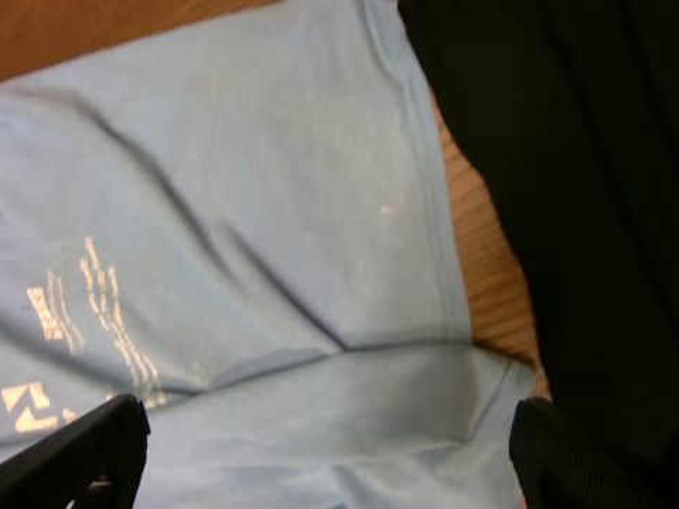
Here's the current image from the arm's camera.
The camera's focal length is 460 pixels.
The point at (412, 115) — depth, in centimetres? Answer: 26.4 centimetres
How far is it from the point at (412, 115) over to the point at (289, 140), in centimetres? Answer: 7.6 centimetres
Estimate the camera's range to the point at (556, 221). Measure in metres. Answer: 0.237 metres
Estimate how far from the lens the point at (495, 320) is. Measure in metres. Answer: 0.265 metres
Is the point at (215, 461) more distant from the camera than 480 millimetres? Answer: Nope
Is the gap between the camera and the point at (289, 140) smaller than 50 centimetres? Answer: Yep
